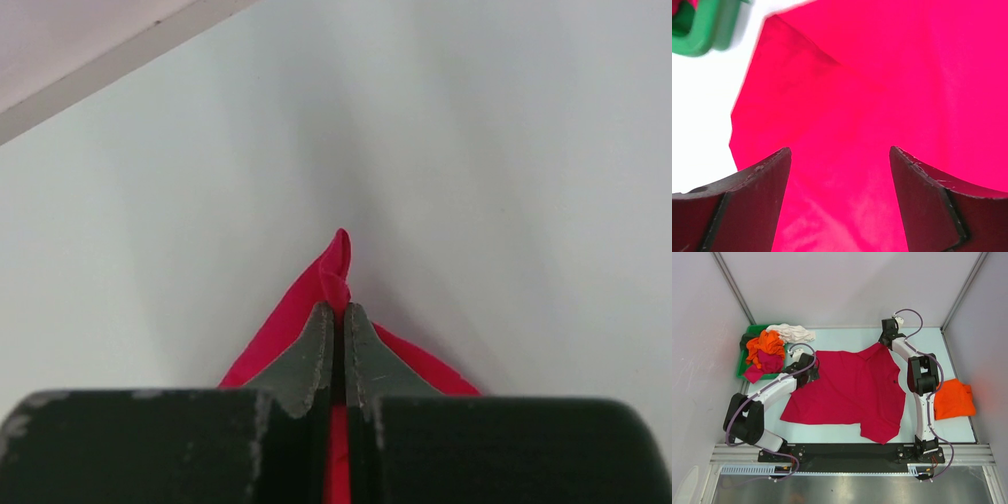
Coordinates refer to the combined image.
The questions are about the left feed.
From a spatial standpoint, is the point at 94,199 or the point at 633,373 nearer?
the point at 633,373

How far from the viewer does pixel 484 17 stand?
0.194 m

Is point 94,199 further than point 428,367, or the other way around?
point 94,199

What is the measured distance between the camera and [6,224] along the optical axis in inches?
10.45

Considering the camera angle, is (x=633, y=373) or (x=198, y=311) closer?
(x=633, y=373)

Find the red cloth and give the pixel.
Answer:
(337, 265)

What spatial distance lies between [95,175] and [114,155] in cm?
1.6

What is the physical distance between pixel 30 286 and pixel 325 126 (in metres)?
0.193

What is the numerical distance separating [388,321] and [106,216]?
16.3 centimetres

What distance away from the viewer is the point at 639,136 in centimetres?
17.6

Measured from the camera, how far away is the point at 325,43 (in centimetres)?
21.4

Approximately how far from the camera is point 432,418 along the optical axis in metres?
0.033

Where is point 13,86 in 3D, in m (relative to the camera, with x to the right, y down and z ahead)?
(-0.185, -0.095, 0.260)

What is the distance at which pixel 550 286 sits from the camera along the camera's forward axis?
18.2 centimetres

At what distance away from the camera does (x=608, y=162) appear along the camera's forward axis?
0.586ft

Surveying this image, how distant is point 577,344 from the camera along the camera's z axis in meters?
0.179

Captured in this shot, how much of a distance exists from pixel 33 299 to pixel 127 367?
75mm

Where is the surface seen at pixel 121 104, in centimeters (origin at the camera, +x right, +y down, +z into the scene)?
(-11.6, -8.0, 24.5)
